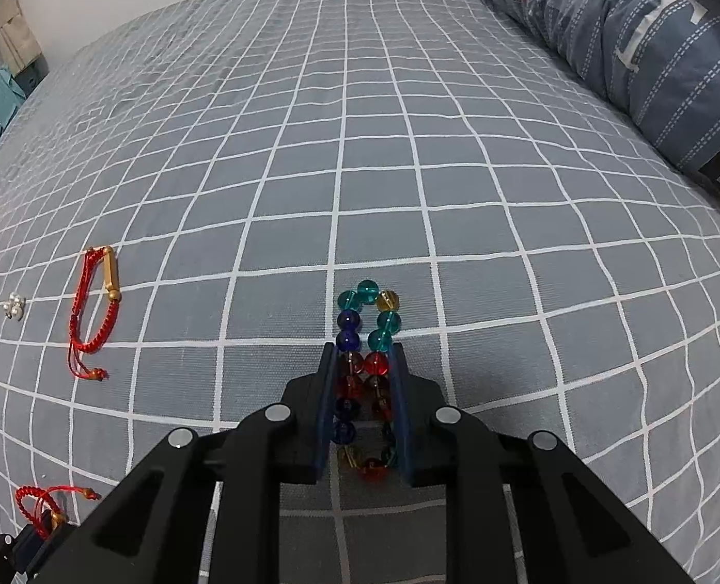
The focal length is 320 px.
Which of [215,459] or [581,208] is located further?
[581,208]

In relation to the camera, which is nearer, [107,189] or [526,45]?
[107,189]

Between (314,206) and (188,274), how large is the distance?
0.080 metres

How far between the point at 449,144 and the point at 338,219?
10.2 cm

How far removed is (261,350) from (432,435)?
8.5cm

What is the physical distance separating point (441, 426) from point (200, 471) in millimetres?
60

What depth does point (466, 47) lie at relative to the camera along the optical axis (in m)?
0.317

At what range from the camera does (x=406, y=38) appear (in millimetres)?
328

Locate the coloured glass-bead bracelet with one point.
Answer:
(368, 320)

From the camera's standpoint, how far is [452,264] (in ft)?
0.486

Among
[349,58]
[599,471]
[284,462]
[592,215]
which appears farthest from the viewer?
[349,58]

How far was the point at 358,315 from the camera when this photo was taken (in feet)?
0.434

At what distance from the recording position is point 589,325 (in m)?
0.123

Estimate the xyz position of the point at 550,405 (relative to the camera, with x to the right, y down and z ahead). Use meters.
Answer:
(0.079, 0.049, 0.111)

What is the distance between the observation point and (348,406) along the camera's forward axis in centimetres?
11.0

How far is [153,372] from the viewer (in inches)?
4.95

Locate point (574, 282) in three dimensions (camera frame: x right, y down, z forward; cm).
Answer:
(10.9, -0.3, 13.5)

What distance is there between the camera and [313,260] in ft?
0.504
